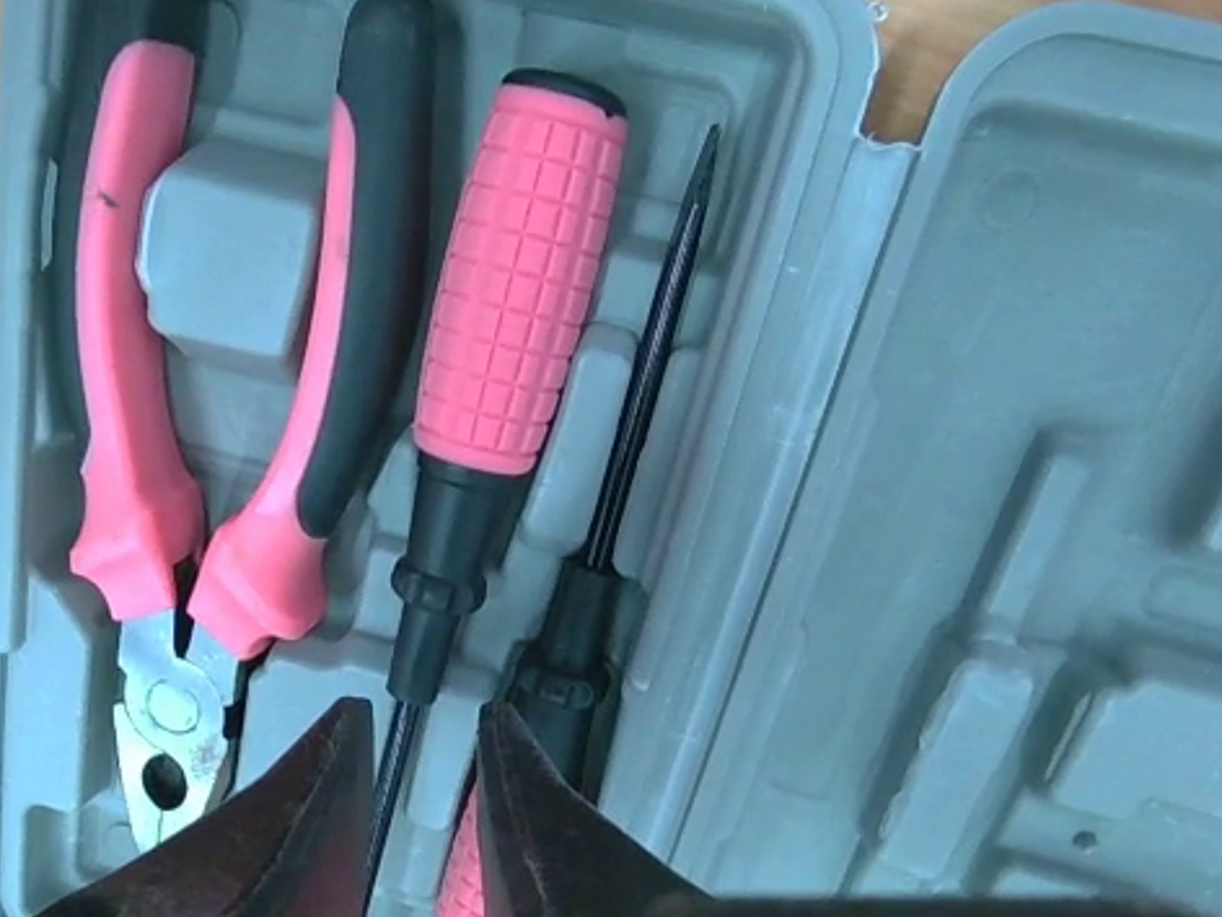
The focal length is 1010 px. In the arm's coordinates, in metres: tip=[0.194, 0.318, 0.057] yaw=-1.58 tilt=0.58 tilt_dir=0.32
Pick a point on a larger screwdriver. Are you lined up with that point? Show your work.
Larger screwdriver: at (557, 692)
Where the gripper would land: (461, 659)
Offset right in the image ~ 0.017 m
Offset up in the image ~ -0.003 m
Image right, in the arm's axes = (cos(yaw), sin(yaw)) = (cos(-1.58), sin(-1.58)) = (-0.009, -1.000)
Image up, in the arm's axes = (-sin(yaw), cos(yaw)) = (1.000, -0.009)
Move = offset right * image right + offset up * image up = 0.017 * (-0.009, -1.000) + (-0.003) * (1.000, -0.009) = (-0.003, -0.017) m
Target = tip + move = (0.194, 0.318) + (-0.003, -0.017) = (0.191, 0.301) m
Distance to move = sqrt((-0.003)**2 + (-0.017)**2) = 0.017 m
Lined up (within 0.02 m)? 0.017 < 0.02, so yes
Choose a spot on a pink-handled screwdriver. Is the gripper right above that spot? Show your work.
Pink-handled screwdriver: at (539, 190)
Where the gripper would land: (461, 659)
Offset right in the image ~ 0.013 m
Offset up in the image ~ 0.075 m
Image right, in the arm's axes = (cos(yaw), sin(yaw)) = (cos(-1.58), sin(-1.58)) = (-0.009, -1.000)
Image up, in the arm's axes = (-sin(yaw), cos(yaw)) = (1.000, -0.009)
Move = offset right * image right + offset up * image up = 0.013 * (-0.009, -1.000) + 0.075 * (1.000, -0.009) = (0.075, -0.014) m
Target = tip + move = (0.194, 0.318) + (0.075, -0.014) = (0.269, 0.304) m
Distance to move = sqrt(0.075**2 + (-0.014)**2) = 0.076 m
Lined up (within 0.02 m)? 0.076 >= 0.02, so no
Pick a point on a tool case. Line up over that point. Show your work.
Tool case: at (959, 550)
Where the gripper would land: (461, 659)
Offset right in the image ~ 0.081 m
Offset up in the image ~ 0.022 m
Image right, in the arm's axes = (cos(yaw), sin(yaw)) = (cos(-1.58), sin(-1.58)) = (-0.009, -1.000)
Image up, in the arm's axes = (-sin(yaw), cos(yaw)) = (1.000, -0.009)
Move = offset right * image right + offset up * image up = 0.081 * (-0.009, -1.000) + 0.022 * (1.000, -0.009) = (0.021, -0.081) m
Target = tip + move = (0.194, 0.318) + (0.021, -0.081) = (0.215, 0.237) m
Distance to move = sqrt(0.021**2 + (-0.081)**2) = 0.084 m
Lined up to begin with (within 0.02 m)? 0.084 >= 0.02, so no
